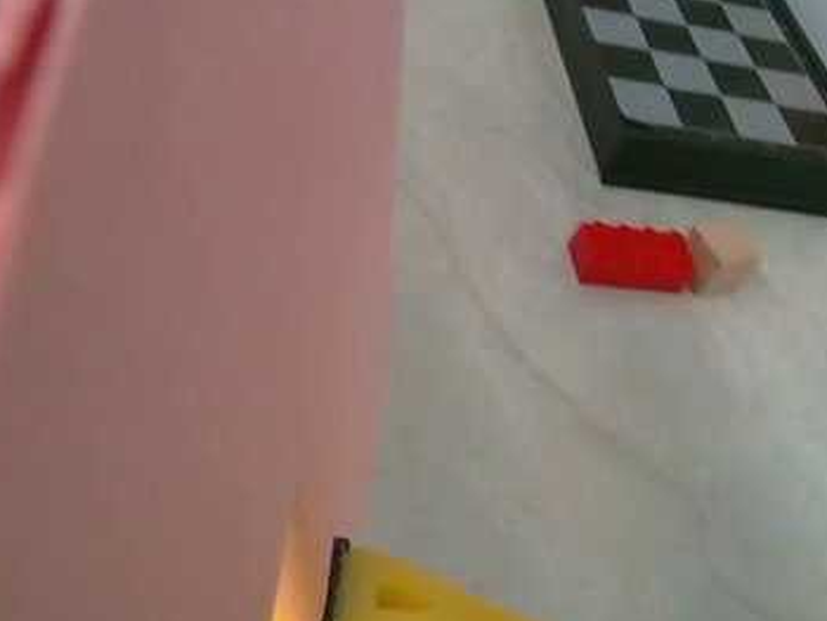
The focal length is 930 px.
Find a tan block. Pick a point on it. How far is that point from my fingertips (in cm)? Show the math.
Where the fingertips would meet: at (318, 608), depth ≈ 9.3 cm
Tan block: at (726, 256), depth ≈ 51.8 cm
Forward = object depth − fingertip depth = 51.8 − 9.3 = 42.5 cm
Right of the fingertips ≈ 23.5 cm
Down from the fingertips ≈ -3.6 cm
Distance = √(forward² + right² + down²) = √(42.5² + 23.5² + (-3.6)²) = 48.7 cm
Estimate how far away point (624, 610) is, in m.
0.398
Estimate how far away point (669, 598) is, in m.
0.407
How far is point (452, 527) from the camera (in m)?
0.409
